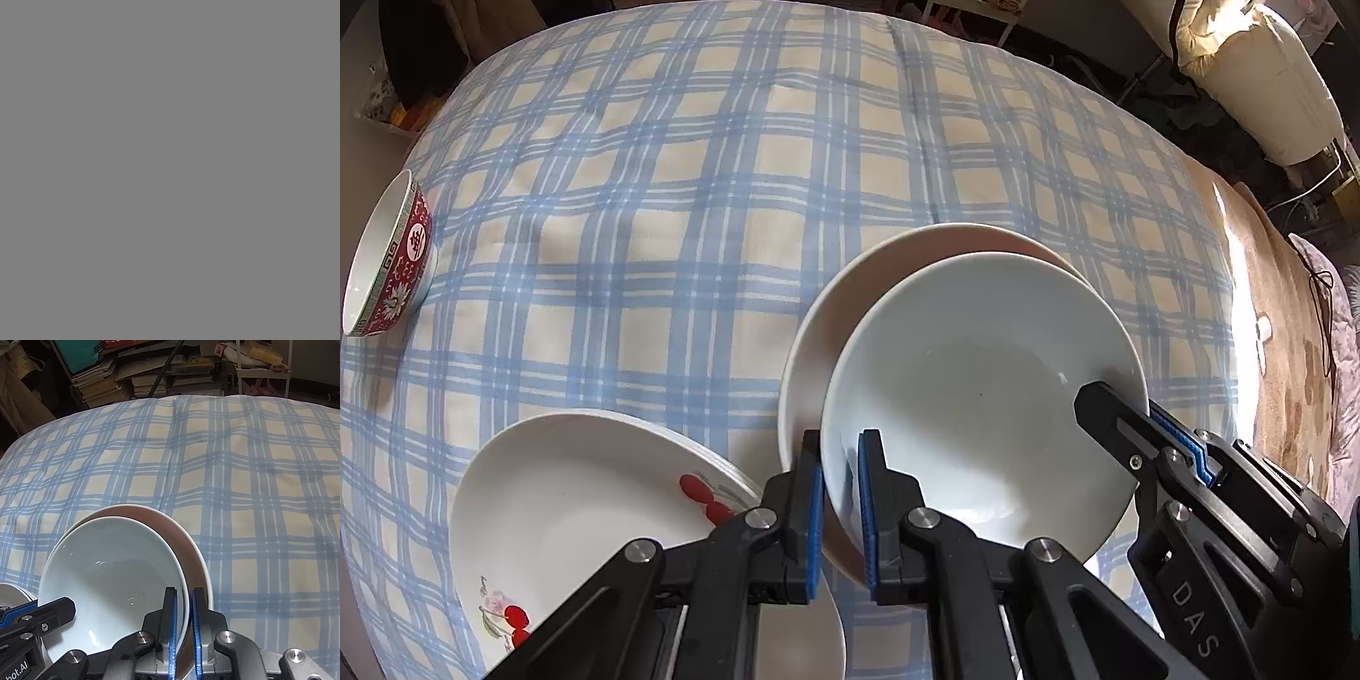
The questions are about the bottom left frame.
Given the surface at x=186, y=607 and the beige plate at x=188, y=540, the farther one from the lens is the beige plate at x=188, y=540.
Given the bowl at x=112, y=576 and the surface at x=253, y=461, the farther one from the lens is the surface at x=253, y=461.
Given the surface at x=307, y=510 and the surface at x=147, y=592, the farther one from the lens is the surface at x=307, y=510.
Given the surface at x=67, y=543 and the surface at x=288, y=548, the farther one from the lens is the surface at x=288, y=548.
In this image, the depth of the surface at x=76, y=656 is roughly 0.061 meters.
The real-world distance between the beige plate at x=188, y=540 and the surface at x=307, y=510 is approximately 0.136 meters.
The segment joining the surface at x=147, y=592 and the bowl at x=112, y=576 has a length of 0.028 meters.
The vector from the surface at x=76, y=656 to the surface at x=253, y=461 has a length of 0.230 meters.
